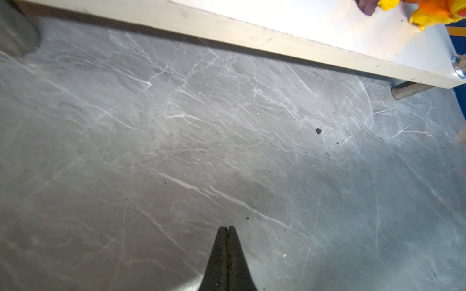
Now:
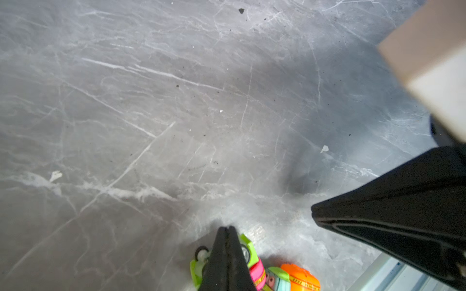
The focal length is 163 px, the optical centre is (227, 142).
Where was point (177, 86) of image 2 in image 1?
[247, 218]
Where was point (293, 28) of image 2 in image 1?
[360, 157]
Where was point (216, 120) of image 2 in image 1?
[278, 267]
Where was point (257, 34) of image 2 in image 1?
[329, 159]
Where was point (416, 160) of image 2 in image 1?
moved
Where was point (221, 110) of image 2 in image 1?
[285, 255]
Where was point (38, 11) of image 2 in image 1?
[127, 106]
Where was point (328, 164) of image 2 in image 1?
out of view
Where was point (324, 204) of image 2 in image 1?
moved
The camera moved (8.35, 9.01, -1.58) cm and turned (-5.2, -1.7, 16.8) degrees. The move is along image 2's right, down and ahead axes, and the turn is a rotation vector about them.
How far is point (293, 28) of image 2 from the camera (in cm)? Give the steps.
In image 1: (360, 157)
Lens distortion: small, but non-square pixels can throw off triangulation
Estimated depth ~ 21.9 cm
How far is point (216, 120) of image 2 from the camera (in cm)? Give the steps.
In image 1: (278, 267)
Lens distortion: small, but non-square pixels can throw off triangulation
Estimated depth ~ 16.0 cm
